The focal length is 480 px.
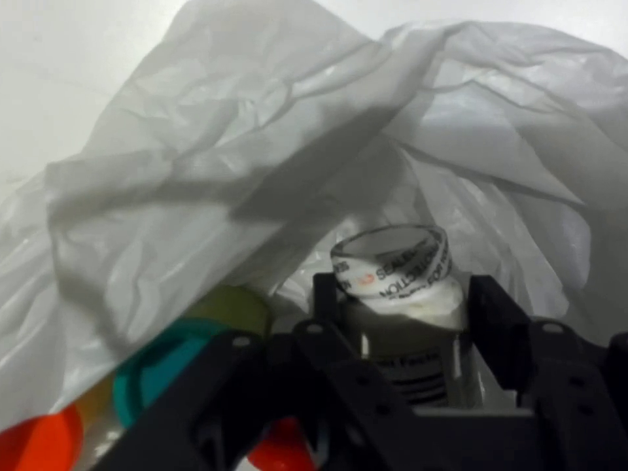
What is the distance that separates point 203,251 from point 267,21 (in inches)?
2.89

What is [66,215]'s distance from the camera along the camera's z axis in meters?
0.121

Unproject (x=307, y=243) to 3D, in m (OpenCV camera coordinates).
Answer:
(-0.002, 0.003, 0.186)

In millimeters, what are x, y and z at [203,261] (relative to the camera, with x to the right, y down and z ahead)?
(-27, 7, 119)

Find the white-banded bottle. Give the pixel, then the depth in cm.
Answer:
(410, 324), 14.3 cm

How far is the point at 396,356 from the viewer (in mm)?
144

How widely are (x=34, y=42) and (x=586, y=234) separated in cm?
21.7

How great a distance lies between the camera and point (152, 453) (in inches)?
3.28

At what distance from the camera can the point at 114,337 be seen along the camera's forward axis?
117 millimetres

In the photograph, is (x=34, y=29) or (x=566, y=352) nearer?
(x=566, y=352)

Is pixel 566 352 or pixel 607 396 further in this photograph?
pixel 566 352

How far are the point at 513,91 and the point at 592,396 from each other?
0.090 m

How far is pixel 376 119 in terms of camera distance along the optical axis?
0.444 feet

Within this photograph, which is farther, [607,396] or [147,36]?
[147,36]

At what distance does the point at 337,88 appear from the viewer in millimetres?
128

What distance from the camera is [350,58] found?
12.8cm

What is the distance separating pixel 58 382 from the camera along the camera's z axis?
0.116 m

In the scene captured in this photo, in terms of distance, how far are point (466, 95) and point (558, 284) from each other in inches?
3.31
